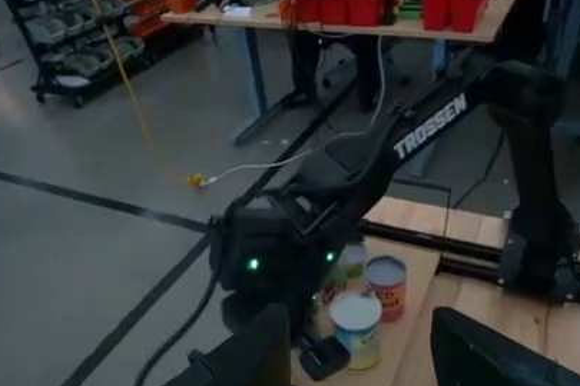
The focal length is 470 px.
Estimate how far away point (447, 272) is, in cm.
84.1
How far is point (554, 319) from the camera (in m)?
0.744
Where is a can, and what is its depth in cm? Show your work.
Pixel: (387, 270)
Edge pixels: (385, 256), (385, 322)
Apparent size = 322 - 256 = 66 px
Actual size ≈ 9.9 cm
Depth = focal length * actual size / apparent size = 470 * 9.9 / 66 = 70.5 cm
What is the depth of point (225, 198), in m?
2.586
